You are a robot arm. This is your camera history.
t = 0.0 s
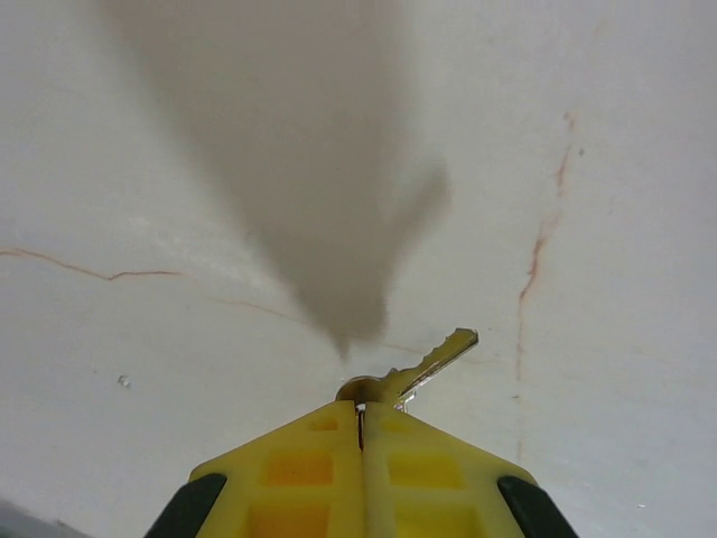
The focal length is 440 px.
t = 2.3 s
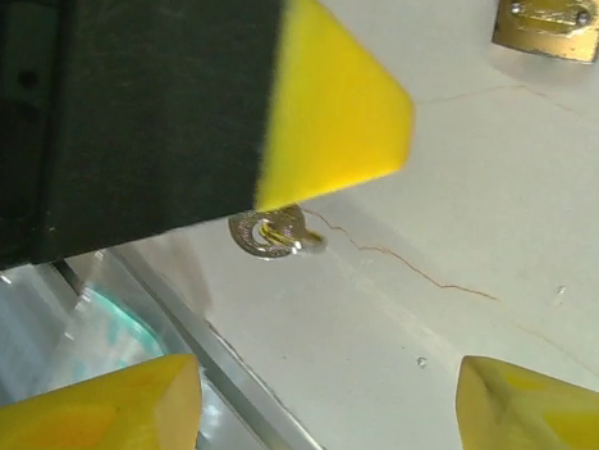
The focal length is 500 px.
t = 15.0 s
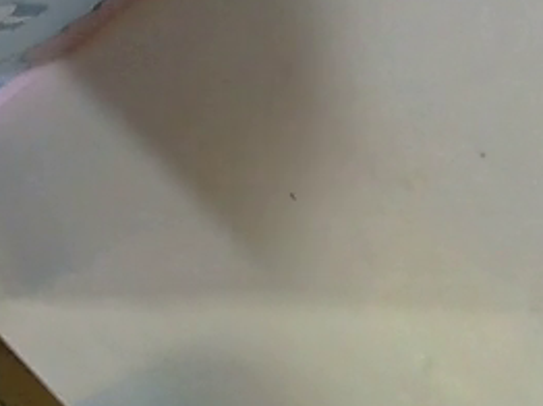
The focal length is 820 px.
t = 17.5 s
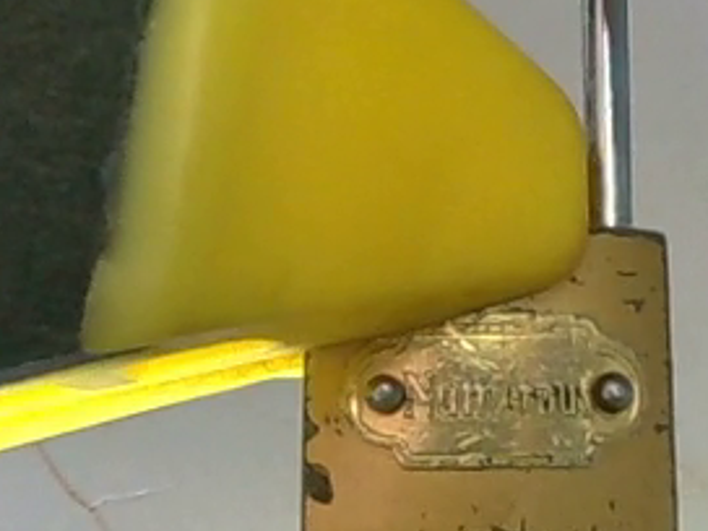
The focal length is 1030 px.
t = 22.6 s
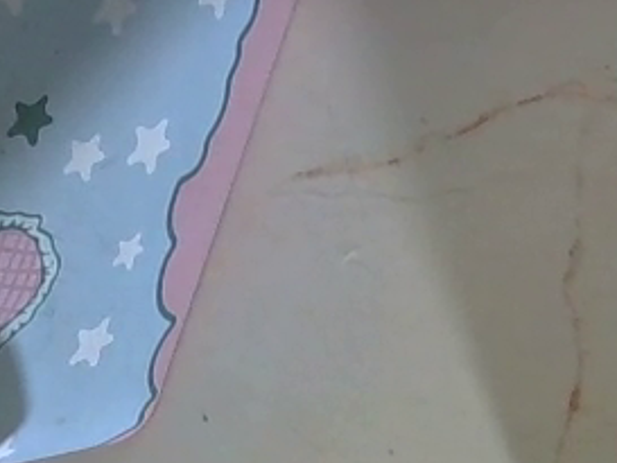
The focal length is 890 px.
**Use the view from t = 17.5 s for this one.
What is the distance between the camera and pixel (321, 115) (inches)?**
2.5 inches

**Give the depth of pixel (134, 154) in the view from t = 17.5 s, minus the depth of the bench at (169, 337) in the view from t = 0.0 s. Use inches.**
-1.8 inches

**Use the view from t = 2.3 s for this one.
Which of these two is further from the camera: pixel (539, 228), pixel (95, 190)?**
pixel (539, 228)

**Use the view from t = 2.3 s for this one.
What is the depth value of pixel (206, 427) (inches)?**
8.6 inches

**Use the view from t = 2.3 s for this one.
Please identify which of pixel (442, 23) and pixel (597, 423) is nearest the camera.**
pixel (597, 423)

